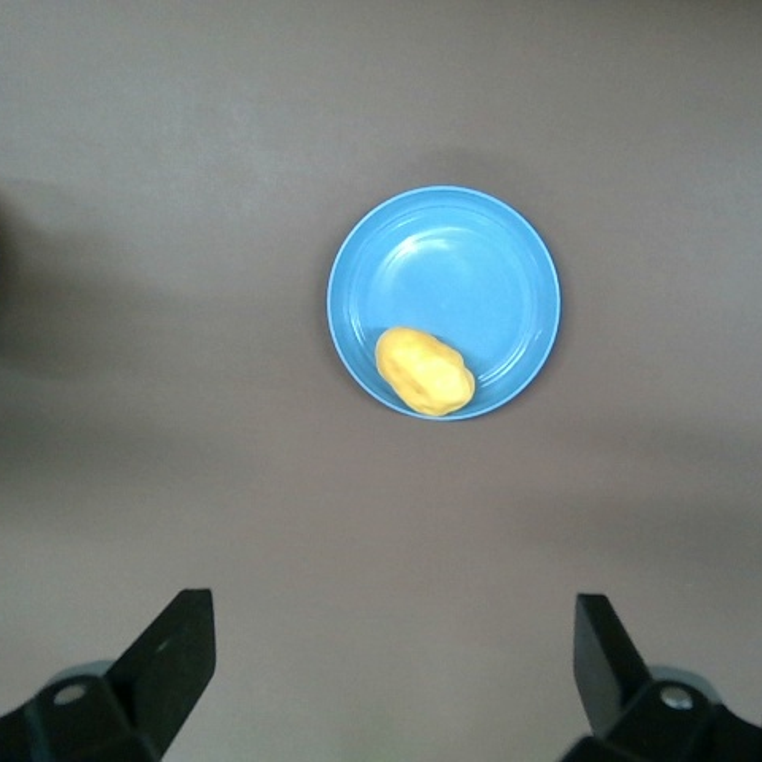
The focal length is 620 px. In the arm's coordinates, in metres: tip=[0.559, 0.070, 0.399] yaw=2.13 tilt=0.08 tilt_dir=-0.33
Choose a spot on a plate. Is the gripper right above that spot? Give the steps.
Plate: at (453, 262)
Where the gripper would land: (449, 386)
Gap right in the image ≈ 0.003 m
Gap up in the image ≈ 0.101 m
Image right, in the arm's axes = (cos(yaw), sin(yaw)) = (cos(2.13), sin(2.13)) = (-0.531, 0.848)
Image up, in the arm's axes = (-sin(yaw), cos(yaw)) = (-0.848, -0.531)
Move = gap right × image right + gap up × image up = 0.003 × (-0.531, 0.848) + 0.101 × (-0.848, -0.531) = (-0.087, -0.051) m
Goal = tip + move = (0.559, 0.070) + (-0.087, -0.051) = (0.472, 0.019) m
Distance to move = √((-0.087)² + (-0.051)²) = 0.101 m
Lined up (within 0.02 m)? 0.101 ≥ 0.02, so no
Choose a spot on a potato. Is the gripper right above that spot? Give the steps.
Potato: at (424, 372)
Where the gripper would land: (449, 386)
Gap right in the image ≈ -0.020 m
Gap up in the image ≈ 0.011 m
Image right, in the arm's axes = (cos(yaw), sin(yaw)) = (cos(2.13), sin(2.13)) = (-0.531, 0.848)
Image up, in the arm's axes = (-sin(yaw), cos(yaw)) = (-0.848, -0.531)
Move = gap right × image right + gap up × image up = -0.020 × (-0.531, 0.848) + 0.011 × (-0.848, -0.531) = (0.001, -0.023) m
Goal = tip + move = (0.559, 0.070) + (0.001, -0.023) = (0.560, 0.047) m
Distance to move = √(0.001² + (-0.023)²) = 0.023 m
Lined up (within 0.02 m)? 0.023 ≥ 0.02, so no
